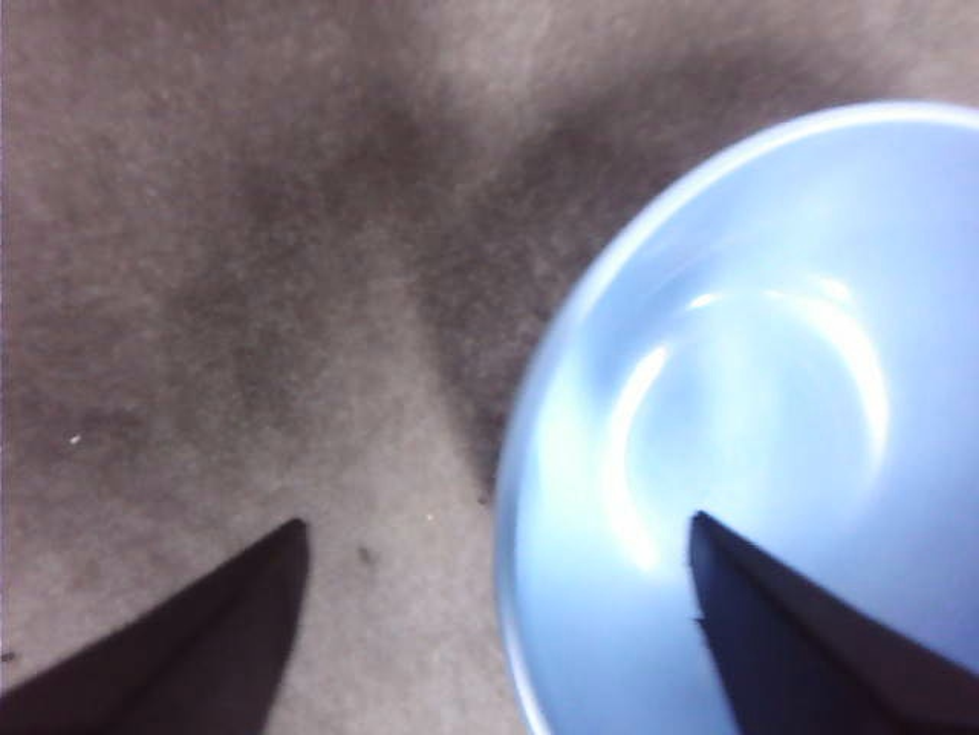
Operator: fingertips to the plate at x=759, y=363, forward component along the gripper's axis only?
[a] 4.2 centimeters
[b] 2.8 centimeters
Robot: a
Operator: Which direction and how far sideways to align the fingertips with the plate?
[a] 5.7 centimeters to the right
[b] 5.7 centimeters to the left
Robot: a
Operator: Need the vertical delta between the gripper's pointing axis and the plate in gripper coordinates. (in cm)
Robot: 1.7 centimeters up.
